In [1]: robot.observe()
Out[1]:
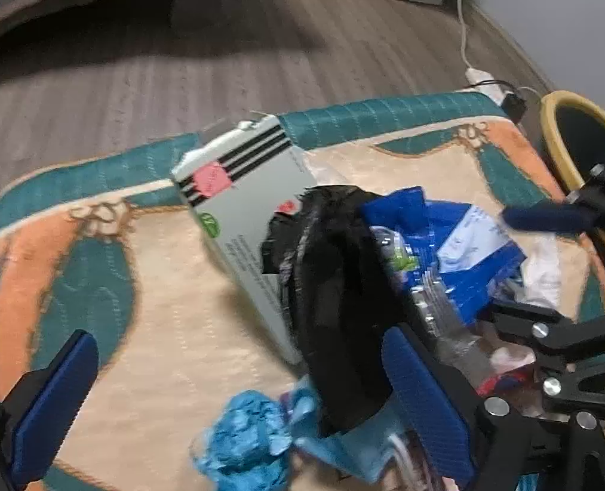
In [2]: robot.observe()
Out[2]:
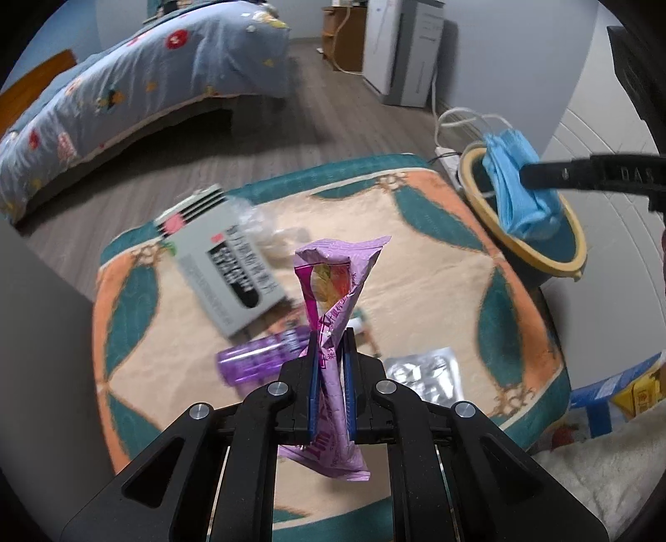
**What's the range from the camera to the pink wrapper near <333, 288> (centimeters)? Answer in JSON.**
{"answer_cm": 12}

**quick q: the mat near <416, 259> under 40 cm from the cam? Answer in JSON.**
{"answer": true}

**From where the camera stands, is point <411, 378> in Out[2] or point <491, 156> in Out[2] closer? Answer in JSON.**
{"answer": "point <491, 156> in Out[2]"}

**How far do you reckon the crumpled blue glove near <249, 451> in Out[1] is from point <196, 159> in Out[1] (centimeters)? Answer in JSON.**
{"answer_cm": 15}

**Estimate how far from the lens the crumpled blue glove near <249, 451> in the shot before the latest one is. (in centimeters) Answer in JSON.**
{"answer_cm": 16}

